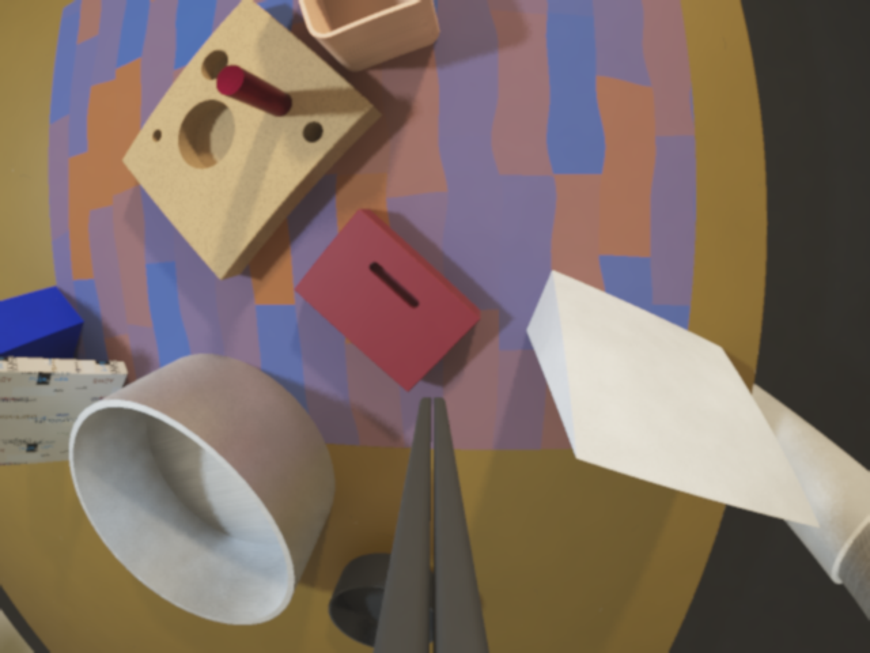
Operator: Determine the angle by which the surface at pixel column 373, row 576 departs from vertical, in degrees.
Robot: Roughly 1°
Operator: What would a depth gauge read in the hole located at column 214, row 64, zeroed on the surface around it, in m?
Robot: Roughly 0.011 metres
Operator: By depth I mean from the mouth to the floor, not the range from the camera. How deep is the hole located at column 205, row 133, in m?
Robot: Roughly 0.015 metres
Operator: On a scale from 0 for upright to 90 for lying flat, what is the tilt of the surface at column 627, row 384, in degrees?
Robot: Roughly 15°
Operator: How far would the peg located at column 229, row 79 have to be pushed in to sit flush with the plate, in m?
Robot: Roughly 0.044 metres
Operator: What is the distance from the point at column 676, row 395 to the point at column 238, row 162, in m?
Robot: Roughly 0.205 metres
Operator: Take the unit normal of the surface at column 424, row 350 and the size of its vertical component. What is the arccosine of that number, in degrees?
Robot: Roughly 0°
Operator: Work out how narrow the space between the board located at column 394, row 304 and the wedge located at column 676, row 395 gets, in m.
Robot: Roughly 0.024 metres
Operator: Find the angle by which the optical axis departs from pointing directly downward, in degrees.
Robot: Roughly 16°
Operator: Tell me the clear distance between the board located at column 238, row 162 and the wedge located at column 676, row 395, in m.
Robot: Roughly 0.107 metres
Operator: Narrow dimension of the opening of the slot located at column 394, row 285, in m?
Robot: Roughly 0.005 metres
